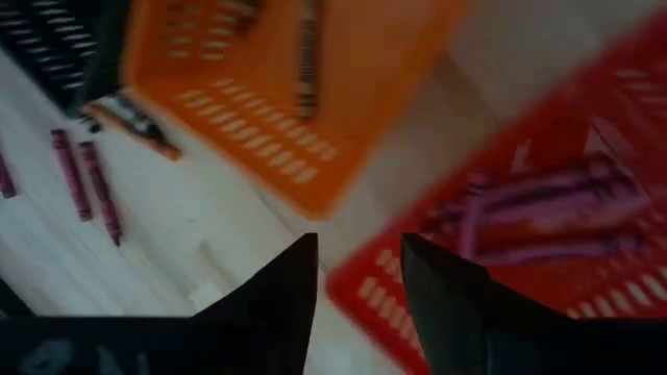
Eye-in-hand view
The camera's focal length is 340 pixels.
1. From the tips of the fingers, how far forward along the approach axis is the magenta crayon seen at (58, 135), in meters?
0.17 m
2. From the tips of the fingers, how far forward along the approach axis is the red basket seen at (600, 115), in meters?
0.05 m
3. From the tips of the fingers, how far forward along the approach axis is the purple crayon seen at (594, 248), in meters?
0.05 m
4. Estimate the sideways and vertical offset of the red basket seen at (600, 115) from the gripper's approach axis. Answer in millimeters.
103 mm to the right; 37 mm up
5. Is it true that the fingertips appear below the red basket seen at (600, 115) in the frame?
yes
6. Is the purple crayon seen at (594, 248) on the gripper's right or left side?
right
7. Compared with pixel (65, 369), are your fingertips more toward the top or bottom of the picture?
top
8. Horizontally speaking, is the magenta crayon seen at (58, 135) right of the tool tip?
no
